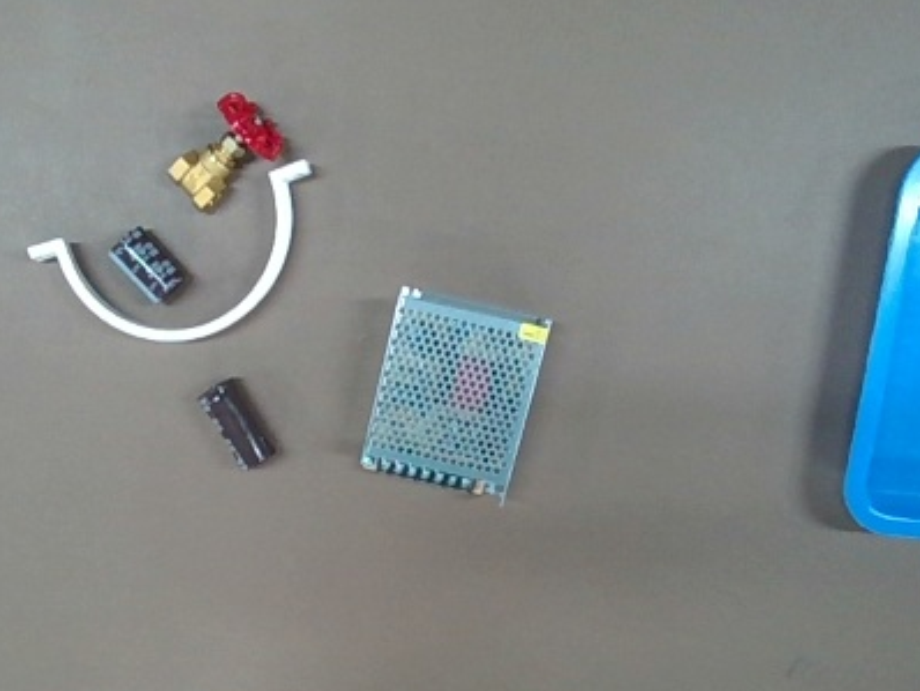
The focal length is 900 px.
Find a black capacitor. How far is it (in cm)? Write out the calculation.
Position in the image: (146, 264)
Edges: (122, 238), (176, 291)
Span in the image = √((176 - 122)² + (291 - 238)²) = 76 px
Actual span ≈ 5.0 cm
Distance = focal length · actual span / span in the image = 900 · 5.0 / 76 = 59.2 cm
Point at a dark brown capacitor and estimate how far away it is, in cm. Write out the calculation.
Position in the image: (234, 421)
Edges: (214, 384), (264, 461)
Span in the image = √((264 - 214)² + (461 - 384)²) = 92 px
Actual span ≈ 6.4 cm
Distance = focal length · actual span / span in the image = 900 · 6.4 / 92 = 62.6 cm
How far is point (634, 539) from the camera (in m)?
0.645
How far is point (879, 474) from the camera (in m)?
0.626
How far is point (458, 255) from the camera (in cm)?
61.5
